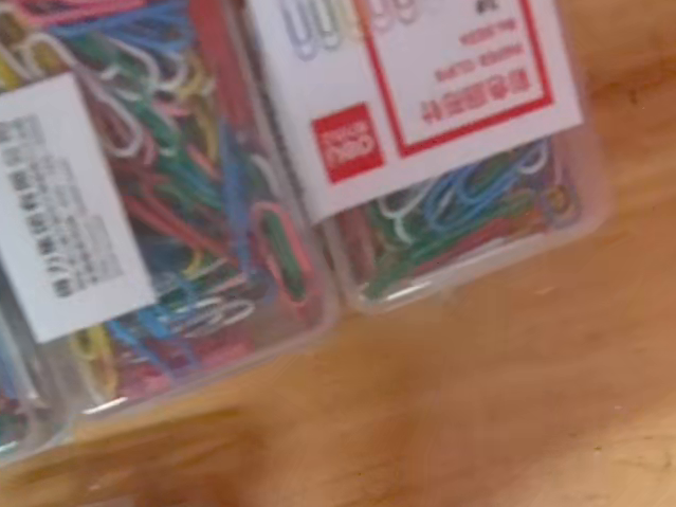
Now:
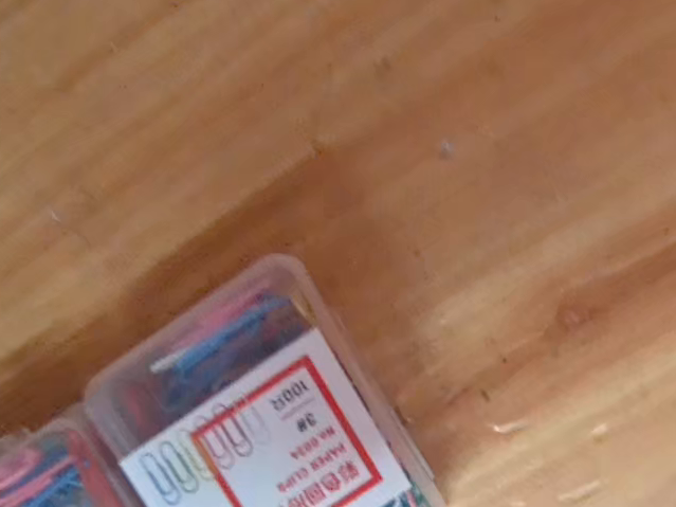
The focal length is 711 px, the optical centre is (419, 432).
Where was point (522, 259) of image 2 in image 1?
out of view
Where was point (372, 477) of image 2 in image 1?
[543, 97]
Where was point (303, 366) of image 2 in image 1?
out of view
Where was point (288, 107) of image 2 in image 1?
out of view
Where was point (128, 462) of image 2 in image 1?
out of view
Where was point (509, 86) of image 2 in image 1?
out of view
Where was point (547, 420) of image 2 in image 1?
out of view
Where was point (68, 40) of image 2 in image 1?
out of view
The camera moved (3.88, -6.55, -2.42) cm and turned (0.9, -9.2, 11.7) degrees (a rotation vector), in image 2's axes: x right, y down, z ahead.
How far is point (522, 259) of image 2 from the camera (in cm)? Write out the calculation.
Same point in image 1: out of view, so can't triangulate
Depth ≈ 16.2 cm
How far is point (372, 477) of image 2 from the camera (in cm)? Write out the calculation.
Same point in image 1: (543, 97)
Lens distortion: small, but non-square pixels can throw off triangulation
Depth ≈ 14.4 cm
